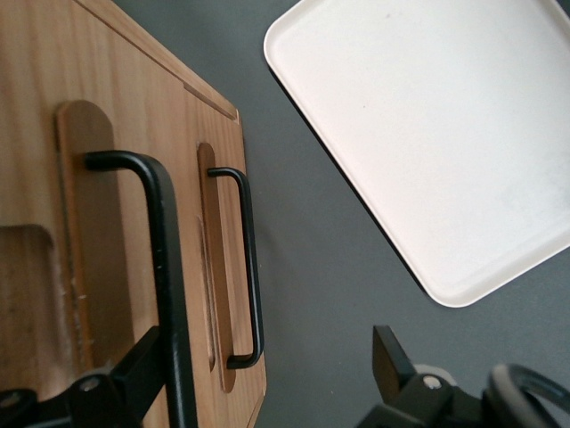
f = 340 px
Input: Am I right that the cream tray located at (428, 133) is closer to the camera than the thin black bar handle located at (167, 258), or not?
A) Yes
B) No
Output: B)
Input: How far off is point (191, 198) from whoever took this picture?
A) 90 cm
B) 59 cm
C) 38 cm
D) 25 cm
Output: D)
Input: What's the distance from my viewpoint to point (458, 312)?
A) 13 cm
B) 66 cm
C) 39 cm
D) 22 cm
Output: C)
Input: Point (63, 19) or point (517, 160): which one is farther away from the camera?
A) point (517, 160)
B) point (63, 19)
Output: A)
